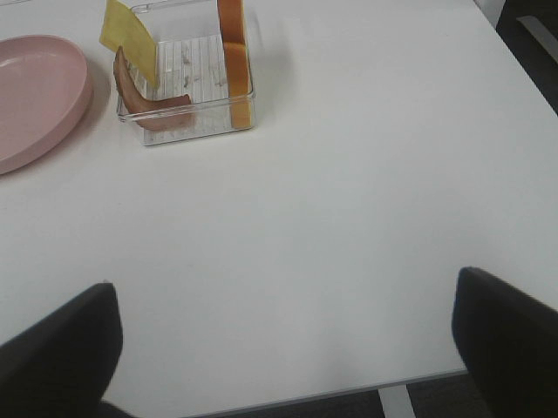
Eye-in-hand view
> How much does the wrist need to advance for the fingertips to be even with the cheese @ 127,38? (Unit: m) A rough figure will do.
Roughly 0.40 m
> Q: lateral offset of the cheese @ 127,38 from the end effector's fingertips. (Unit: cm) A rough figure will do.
15 cm to the left
